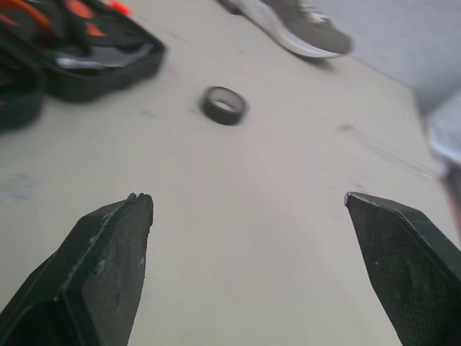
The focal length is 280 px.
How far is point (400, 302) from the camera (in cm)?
7.1
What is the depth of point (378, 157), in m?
0.372
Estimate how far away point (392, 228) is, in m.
0.074
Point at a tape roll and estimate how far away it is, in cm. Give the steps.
Position in the image: (224, 106)
Opposite edges: (203, 96), (243, 116)
Span in pixels = √((243 − 203)² + (116 − 96)²) = 45 px
True span ≈ 4.5 cm
Distance = focal length × true span ÷ span in pixels = 280 × 4.5 ÷ 45 = 28.0 cm
